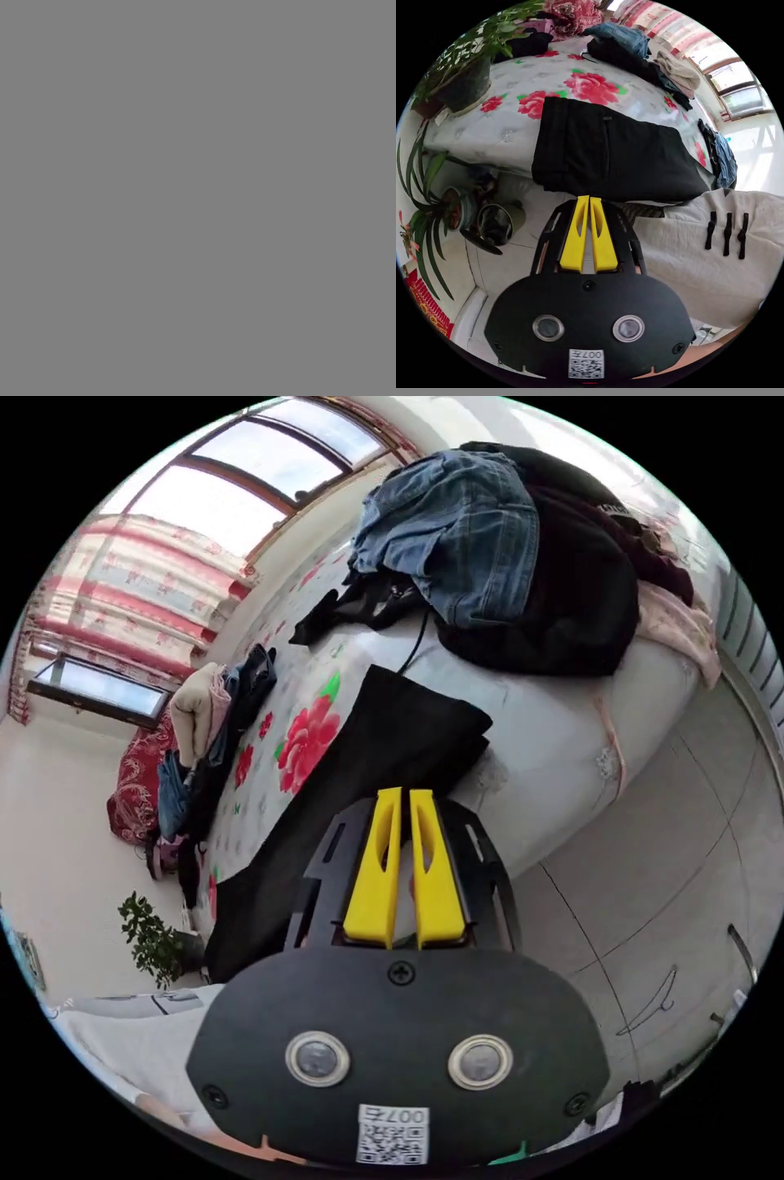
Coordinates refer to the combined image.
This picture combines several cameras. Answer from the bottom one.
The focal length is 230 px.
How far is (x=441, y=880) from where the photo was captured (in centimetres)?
7.3

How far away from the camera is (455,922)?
0.198ft

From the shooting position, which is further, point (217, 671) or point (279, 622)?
point (279, 622)

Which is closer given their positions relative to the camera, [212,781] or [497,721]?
[497,721]

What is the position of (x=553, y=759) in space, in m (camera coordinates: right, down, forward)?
(0.130, -0.031, 0.161)

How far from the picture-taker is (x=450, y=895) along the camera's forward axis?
2.66 inches

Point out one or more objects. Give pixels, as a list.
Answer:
- black long pants (360,780)

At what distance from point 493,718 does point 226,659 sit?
6.215 ft

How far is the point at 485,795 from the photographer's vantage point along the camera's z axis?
19.0 cm

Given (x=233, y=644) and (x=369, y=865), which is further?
(x=233, y=644)

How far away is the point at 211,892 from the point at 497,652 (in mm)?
1026

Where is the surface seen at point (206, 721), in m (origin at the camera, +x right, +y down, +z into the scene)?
(-0.562, -0.223, 0.523)

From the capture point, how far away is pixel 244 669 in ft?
1.96

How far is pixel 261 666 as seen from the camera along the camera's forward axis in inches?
22.70

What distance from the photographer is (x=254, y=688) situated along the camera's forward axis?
539 millimetres

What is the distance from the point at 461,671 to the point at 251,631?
174.2 centimetres

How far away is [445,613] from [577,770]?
0.673 ft

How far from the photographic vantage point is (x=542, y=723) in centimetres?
17.1
